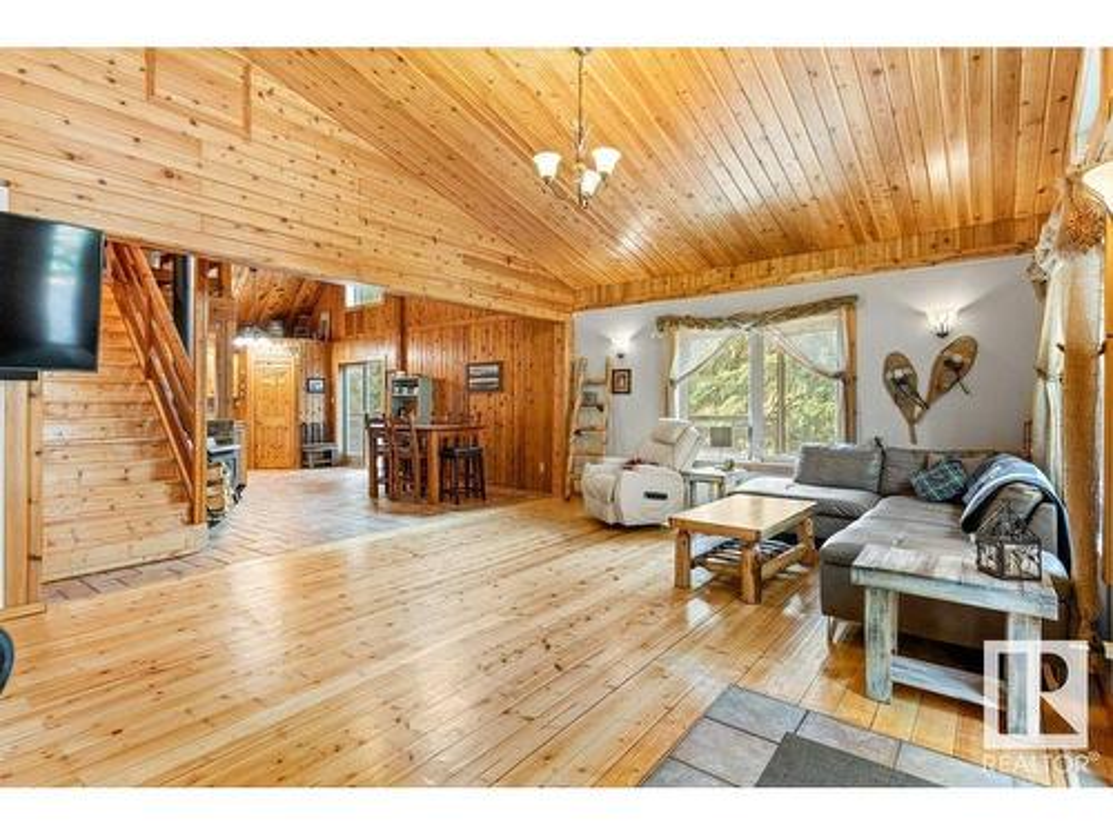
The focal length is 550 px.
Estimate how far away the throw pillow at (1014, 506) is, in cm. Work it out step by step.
Opposite edges: (977, 529), (1042, 493)
Physical size: about 37.6 cm
Apparent size = sqrt((1042 - 977)^2 + (529 - 493)^2) = 74 px
Depth = focal length * physical size / apparent size = 550 * 37.6 / 74 = 279.5 cm
